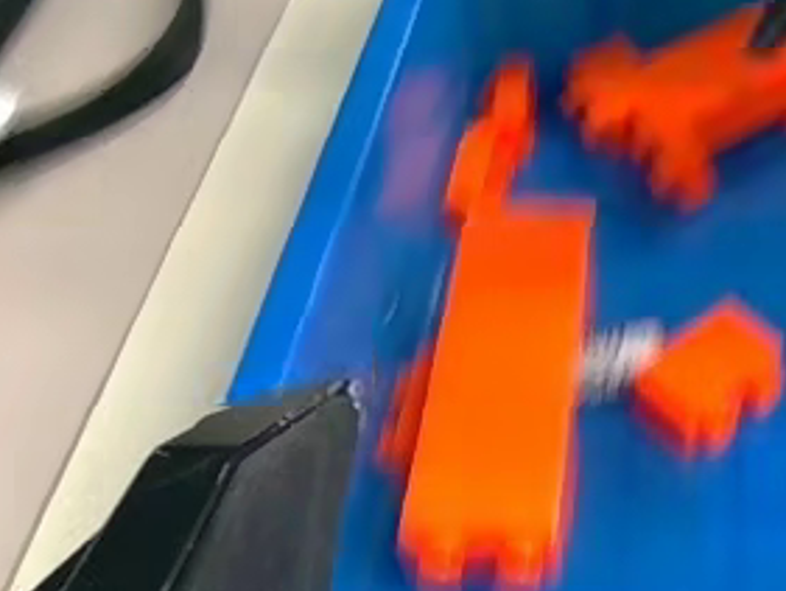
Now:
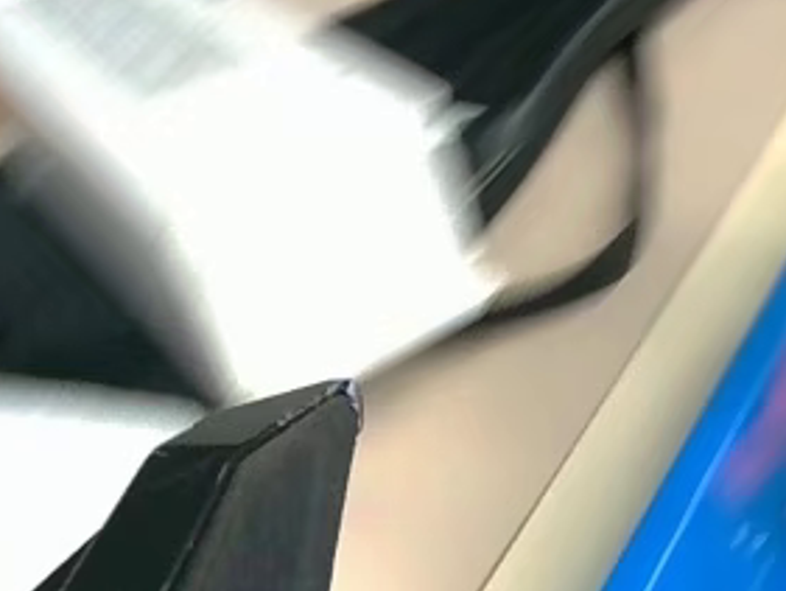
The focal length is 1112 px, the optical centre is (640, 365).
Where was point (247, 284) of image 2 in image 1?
out of view
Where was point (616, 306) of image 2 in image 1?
[193, 107]
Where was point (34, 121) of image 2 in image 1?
out of view
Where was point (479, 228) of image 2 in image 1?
[4, 39]
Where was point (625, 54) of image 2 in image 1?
out of view
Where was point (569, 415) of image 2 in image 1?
[158, 239]
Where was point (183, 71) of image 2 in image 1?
out of view
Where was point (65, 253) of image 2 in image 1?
out of view
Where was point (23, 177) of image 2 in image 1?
out of view
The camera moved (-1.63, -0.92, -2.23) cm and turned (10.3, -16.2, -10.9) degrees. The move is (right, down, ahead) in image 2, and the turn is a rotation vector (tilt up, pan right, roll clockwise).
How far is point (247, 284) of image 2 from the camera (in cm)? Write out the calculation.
Same point in image 1: out of view, so can't triangulate
Depth by eye ≈ 30.9 cm
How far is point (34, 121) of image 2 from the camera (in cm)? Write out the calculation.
Same point in image 1: out of view, so can't triangulate
Depth by eye ≈ 38.0 cm
